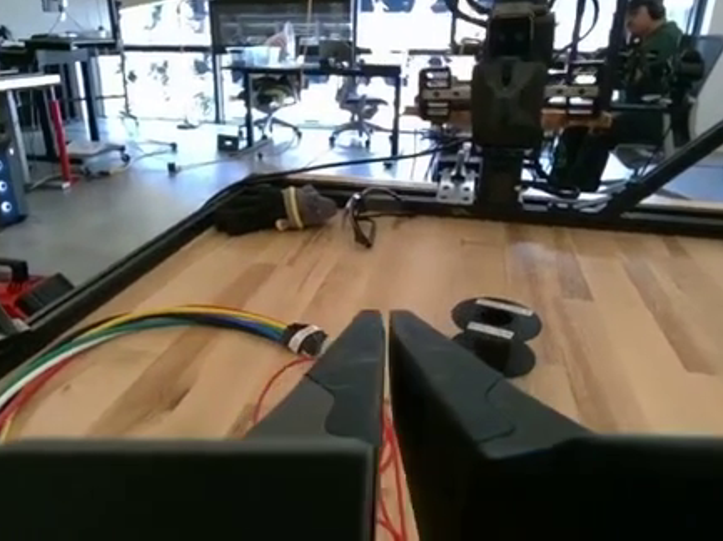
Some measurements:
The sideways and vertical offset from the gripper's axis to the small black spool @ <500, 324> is 10.9 centimeters to the right and 14.3 centimeters down.
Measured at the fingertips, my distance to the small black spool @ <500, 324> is 32.6 centimeters.
